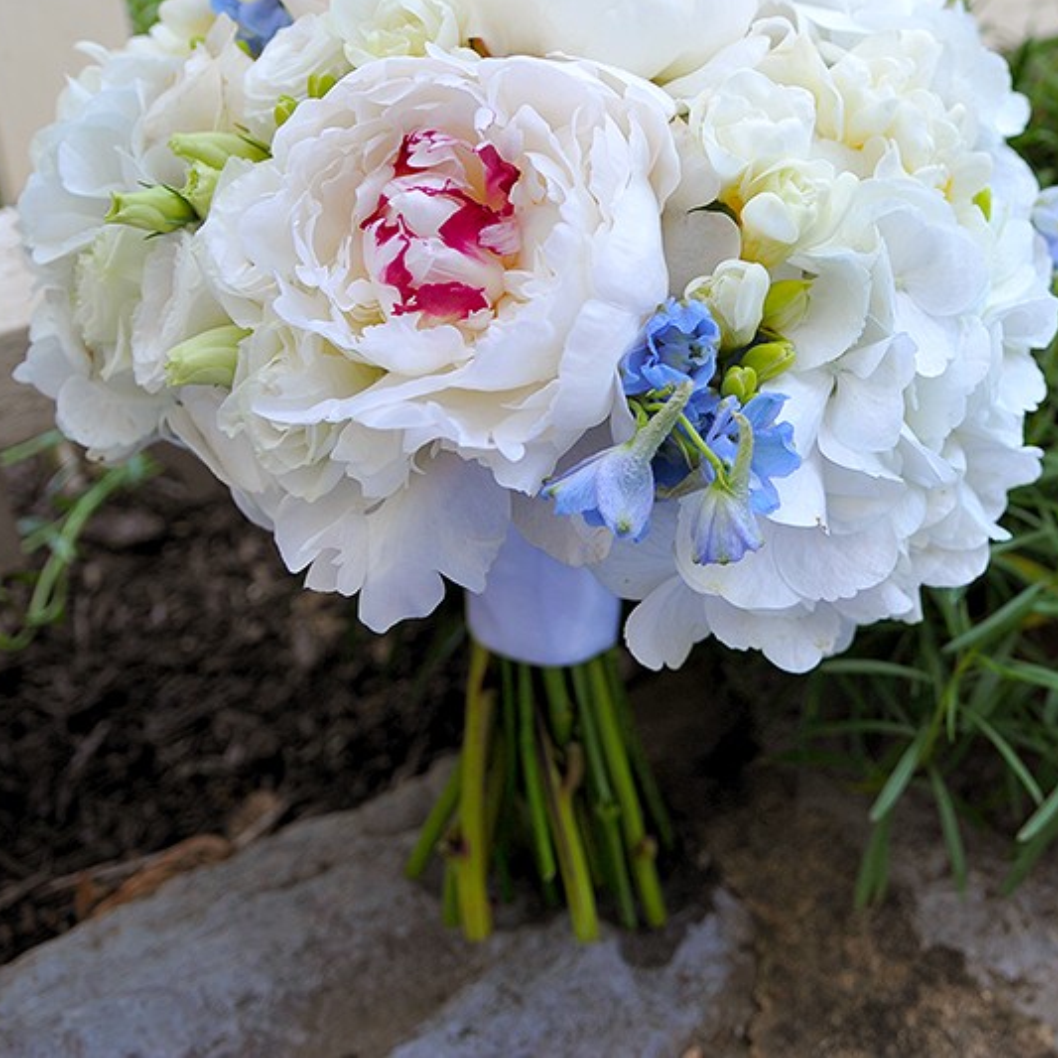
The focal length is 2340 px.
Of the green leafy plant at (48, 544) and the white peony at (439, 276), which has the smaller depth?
The white peony.

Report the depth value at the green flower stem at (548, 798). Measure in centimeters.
72.0 cm.

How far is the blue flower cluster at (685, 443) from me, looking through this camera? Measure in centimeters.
53.1 cm.

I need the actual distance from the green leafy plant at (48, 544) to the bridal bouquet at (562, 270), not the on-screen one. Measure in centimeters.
44.2 cm.

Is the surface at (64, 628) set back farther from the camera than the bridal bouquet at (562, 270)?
Yes.

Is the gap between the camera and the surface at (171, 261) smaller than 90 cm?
Yes.

